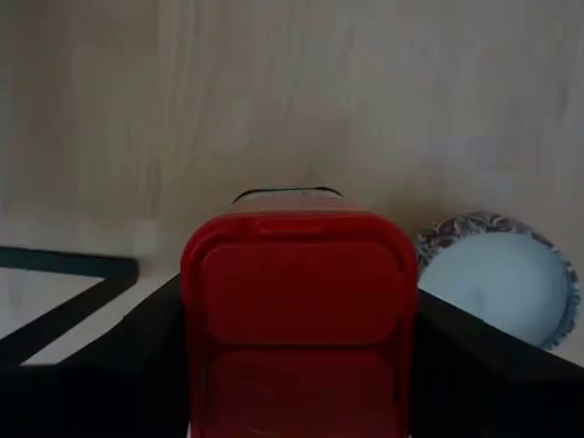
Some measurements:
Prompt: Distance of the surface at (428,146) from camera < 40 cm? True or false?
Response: true

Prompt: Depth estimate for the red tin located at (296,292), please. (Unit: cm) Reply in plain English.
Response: The camera is 7.2 cm from the red tin located at (296,292).

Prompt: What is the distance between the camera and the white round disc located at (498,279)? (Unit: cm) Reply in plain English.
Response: Maybe 14.9 cm.

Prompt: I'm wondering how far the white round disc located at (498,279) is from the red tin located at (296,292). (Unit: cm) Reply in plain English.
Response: roughly 10.7 cm

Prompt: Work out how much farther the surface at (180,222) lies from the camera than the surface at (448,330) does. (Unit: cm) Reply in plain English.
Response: Just about 11.3 cm.

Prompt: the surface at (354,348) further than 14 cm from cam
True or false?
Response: false

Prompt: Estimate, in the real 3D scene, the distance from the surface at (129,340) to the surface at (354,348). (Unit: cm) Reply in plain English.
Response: About 4.0 cm, straight-line.

